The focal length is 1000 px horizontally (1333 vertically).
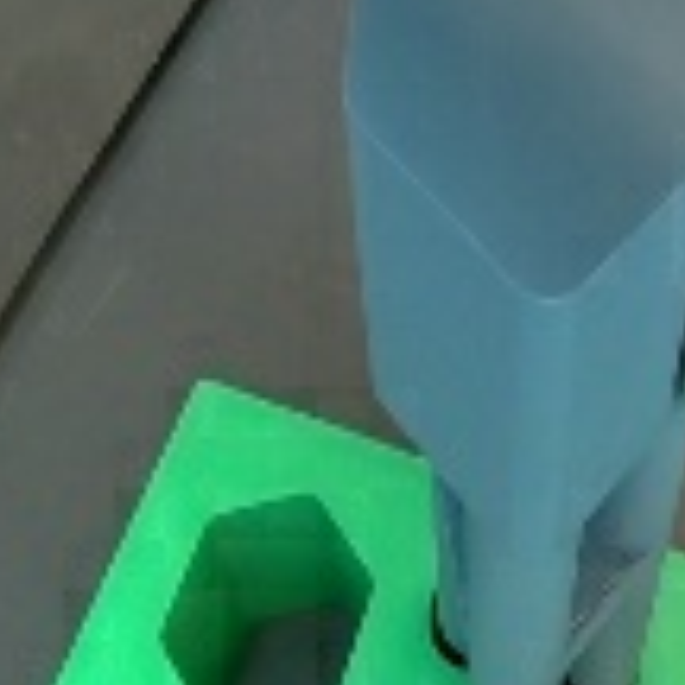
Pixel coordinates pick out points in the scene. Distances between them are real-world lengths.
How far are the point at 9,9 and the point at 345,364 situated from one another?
16.4cm

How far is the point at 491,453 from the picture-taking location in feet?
0.489

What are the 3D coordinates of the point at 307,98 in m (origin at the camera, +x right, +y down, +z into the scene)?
(-0.013, -0.075, 0.416)

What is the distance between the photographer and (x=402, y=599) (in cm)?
25.1

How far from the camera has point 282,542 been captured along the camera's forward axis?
283 mm

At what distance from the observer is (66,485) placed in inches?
13.63

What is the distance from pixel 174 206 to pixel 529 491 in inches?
10.70

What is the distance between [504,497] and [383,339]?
28 millimetres

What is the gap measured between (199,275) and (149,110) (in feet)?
0.245

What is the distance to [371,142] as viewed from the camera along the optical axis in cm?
13.5

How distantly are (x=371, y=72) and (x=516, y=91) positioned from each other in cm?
2.1

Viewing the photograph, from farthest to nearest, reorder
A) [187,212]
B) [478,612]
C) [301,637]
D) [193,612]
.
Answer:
[187,212]
[301,637]
[193,612]
[478,612]

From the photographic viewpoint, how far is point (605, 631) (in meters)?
0.208

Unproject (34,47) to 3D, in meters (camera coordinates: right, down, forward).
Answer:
(-0.113, -0.083, 0.397)

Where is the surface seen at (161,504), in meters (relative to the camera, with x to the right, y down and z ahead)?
(-0.047, 0.033, 0.276)

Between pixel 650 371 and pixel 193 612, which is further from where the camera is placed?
pixel 193 612

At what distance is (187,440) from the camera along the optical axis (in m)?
0.284

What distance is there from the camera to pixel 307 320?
1.190 feet

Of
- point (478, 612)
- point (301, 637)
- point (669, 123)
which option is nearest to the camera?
point (669, 123)

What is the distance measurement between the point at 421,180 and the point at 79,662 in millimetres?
167

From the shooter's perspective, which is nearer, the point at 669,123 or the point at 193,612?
the point at 669,123

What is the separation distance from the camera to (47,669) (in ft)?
1.035
